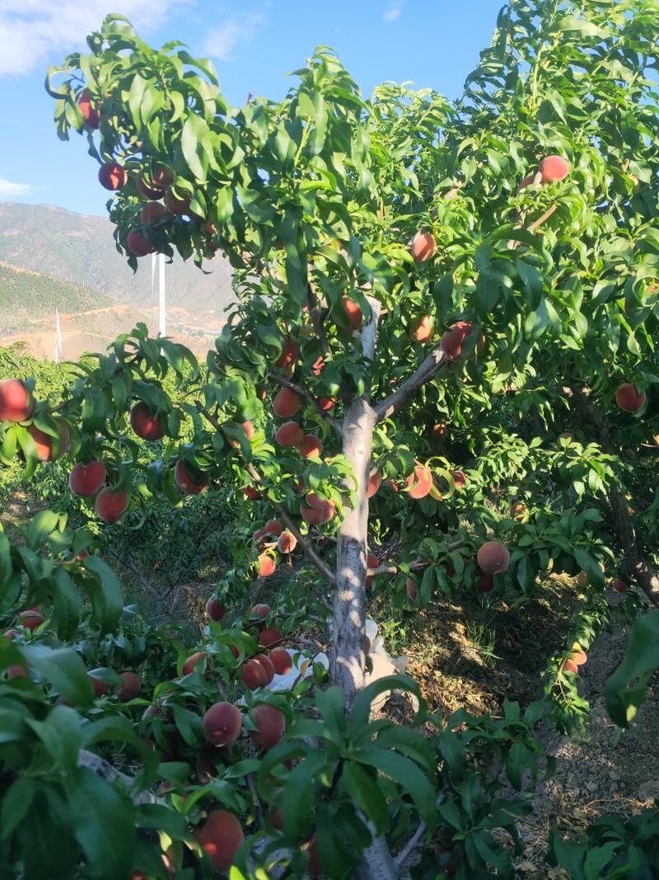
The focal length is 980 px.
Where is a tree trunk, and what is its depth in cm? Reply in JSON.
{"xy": [354, 538], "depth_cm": 189.0}
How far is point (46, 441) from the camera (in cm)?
148.7
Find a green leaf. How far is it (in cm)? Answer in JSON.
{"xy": [403, 778], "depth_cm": 98.3}
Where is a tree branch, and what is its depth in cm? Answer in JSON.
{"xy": [279, 510], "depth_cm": 188.1}
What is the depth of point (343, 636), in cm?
183.3
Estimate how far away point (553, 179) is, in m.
1.806
